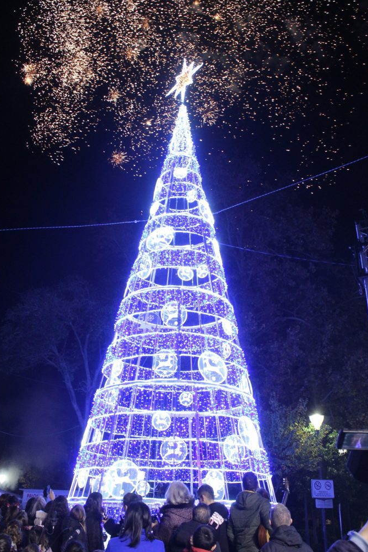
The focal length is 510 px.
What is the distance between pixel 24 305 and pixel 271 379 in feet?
34.5

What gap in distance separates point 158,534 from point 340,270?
16.8 m

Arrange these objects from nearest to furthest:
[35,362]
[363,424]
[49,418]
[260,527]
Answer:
1. [260,527]
2. [363,424]
3. [35,362]
4. [49,418]

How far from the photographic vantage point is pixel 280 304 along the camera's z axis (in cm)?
1976

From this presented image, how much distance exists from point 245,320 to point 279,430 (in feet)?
14.7

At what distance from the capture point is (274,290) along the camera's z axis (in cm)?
1962

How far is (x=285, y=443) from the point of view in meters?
15.6

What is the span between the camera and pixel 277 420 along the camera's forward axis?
16.1m

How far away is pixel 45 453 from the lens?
2592cm

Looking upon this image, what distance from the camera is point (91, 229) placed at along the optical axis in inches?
939

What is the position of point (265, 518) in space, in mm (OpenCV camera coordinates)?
(833, 2491, 5232)

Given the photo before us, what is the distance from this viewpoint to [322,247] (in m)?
20.0

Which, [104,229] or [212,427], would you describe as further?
[104,229]

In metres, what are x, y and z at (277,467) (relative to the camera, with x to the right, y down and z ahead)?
(2.97, 6.09, 16.18)

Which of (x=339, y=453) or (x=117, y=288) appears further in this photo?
(x=117, y=288)

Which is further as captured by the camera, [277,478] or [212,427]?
[277,478]

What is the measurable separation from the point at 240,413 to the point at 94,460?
3135 mm

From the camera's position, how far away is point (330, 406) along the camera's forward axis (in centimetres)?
1831

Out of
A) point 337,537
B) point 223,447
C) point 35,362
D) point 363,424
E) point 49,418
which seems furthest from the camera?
point 49,418

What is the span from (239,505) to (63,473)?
2141 centimetres

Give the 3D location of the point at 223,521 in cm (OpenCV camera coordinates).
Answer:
(42, 262, 543)

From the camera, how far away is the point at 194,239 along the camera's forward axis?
61.0 ft

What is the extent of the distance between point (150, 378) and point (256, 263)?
9825 millimetres
